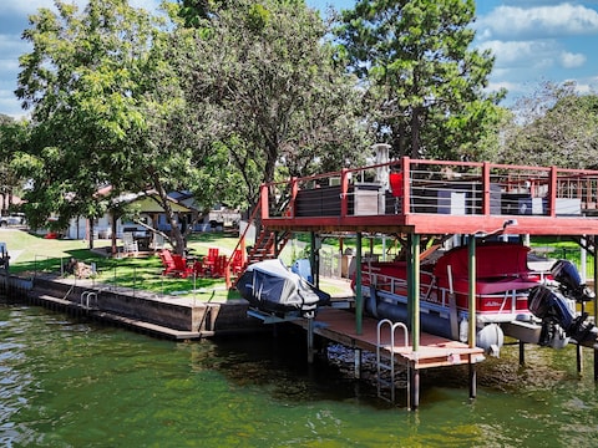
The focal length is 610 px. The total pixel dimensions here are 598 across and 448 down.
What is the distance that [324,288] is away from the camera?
22.1 meters

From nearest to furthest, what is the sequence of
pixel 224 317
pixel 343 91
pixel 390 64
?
1. pixel 224 317
2. pixel 343 91
3. pixel 390 64

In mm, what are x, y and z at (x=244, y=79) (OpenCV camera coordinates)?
(-1954, -5222, 22008)

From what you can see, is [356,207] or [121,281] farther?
[121,281]

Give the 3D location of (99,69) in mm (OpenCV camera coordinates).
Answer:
(-8260, -6407, 25056)

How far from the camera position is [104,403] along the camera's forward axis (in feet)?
42.5

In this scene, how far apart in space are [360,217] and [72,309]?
1418cm

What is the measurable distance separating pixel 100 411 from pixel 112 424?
880mm

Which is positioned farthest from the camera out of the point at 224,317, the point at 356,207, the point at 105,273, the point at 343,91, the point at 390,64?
the point at 390,64

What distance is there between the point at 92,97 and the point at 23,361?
34.6 feet

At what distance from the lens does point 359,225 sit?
14.1m

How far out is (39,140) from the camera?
26.6 m

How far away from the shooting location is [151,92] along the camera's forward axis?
25.4m

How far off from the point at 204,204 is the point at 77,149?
5.49 metres

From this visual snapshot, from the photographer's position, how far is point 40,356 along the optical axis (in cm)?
1693

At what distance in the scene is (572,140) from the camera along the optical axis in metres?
40.0

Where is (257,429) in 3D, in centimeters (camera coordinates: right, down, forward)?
(-79, 389, 1154)

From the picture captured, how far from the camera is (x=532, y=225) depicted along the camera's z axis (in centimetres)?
1350

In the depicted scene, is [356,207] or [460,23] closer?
[356,207]

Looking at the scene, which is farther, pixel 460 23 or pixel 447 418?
pixel 460 23

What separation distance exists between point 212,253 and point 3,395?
44.1ft

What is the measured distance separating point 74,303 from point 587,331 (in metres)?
18.4

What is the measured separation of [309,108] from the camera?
73.5 ft
